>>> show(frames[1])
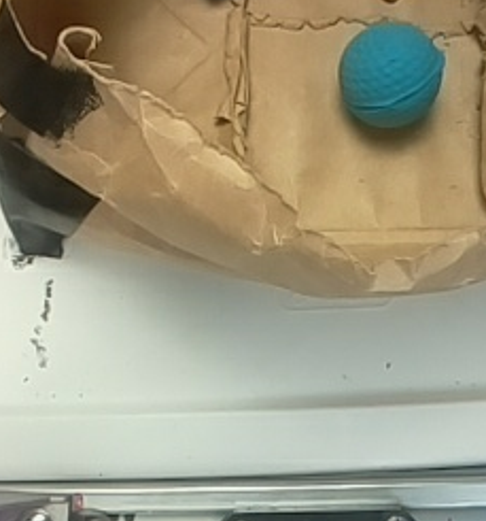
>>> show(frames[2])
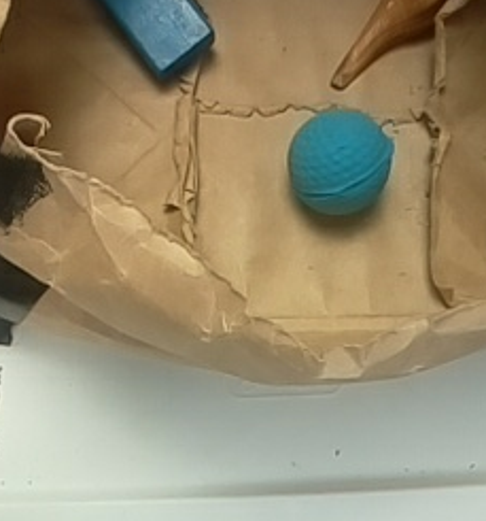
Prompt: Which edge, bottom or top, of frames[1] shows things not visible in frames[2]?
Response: bottom

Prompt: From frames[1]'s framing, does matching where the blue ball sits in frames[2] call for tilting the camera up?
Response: yes

